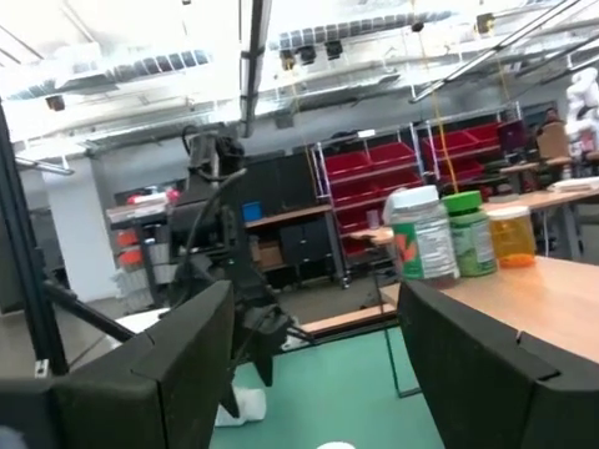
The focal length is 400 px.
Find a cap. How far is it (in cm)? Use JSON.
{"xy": [464, 201], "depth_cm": 45.9}
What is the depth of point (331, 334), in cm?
76.6
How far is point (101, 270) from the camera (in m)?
5.414
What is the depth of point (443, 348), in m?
0.082
